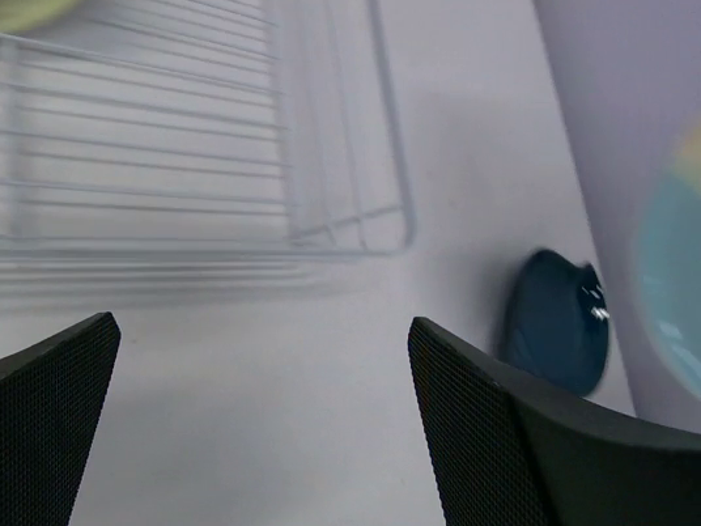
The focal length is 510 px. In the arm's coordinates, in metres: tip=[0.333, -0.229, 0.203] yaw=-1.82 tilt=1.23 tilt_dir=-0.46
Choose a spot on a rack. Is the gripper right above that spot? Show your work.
Rack: pixel (202, 115)
Where the gripper would land: (103, 369)
Offset right in the image ≈ 0.049 m
Offset up in the image ≈ 0.186 m
Image right, in the arm's axes = (cos(yaw), sin(yaw)) = (cos(-1.82), sin(-1.82)) = (-0.247, -0.969)
Image up, in the arm's axes = (-sin(yaw), cos(yaw)) = (0.969, -0.247)
Move = offset right * image right + offset up * image up = 0.049 * (-0.247, -0.969) + 0.186 * (0.969, -0.247) = (0.168, -0.093) m
New position = tip + move = (0.333, -0.229) + (0.168, -0.093) = (0.501, -0.322) m
Length of the move = sqrt(0.168^2 + (-0.093)^2) = 0.192 m
Lined up (within 0.02 m)? 0.192 >= 0.02, so no
